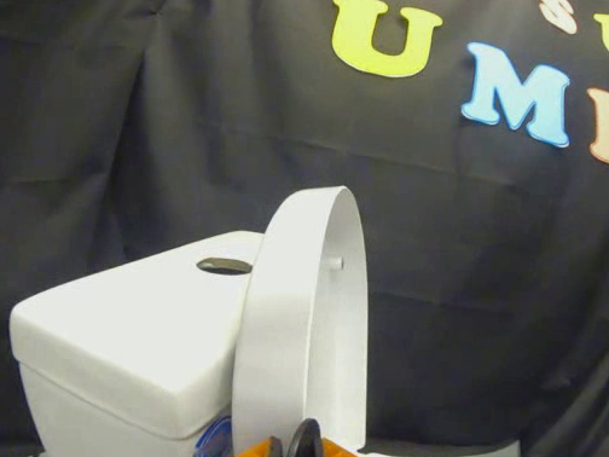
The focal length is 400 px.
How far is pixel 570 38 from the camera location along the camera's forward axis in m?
1.00

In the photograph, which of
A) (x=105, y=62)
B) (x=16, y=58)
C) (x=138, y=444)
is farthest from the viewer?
(x=105, y=62)

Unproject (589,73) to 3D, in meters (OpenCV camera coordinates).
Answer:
(0.945, -0.651, 0.985)

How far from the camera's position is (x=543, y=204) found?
0.97m

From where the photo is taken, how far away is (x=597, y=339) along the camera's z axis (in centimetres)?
92.9

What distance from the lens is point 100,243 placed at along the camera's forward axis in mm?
934

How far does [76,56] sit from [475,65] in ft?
3.51

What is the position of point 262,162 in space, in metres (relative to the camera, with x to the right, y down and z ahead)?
(-0.108, -0.199, 1.019)

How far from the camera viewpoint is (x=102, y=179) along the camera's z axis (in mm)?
909

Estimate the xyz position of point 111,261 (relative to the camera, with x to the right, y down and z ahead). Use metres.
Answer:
(-0.511, 0.087, 0.961)

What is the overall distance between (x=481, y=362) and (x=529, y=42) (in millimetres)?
1167

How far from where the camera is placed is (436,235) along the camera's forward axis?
38.90 inches

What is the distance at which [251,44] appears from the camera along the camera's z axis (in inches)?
39.85

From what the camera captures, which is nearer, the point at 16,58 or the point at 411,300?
the point at 16,58

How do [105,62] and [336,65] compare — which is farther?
[336,65]

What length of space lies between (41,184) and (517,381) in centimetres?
142.8

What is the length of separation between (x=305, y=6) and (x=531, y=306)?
1.20m

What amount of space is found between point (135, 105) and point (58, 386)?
94.6 cm

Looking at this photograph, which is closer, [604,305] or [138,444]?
[138,444]

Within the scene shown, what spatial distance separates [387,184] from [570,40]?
969 mm

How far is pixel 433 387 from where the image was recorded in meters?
1.00

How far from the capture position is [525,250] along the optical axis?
973 millimetres

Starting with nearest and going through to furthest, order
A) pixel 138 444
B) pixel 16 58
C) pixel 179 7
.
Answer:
pixel 138 444
pixel 16 58
pixel 179 7
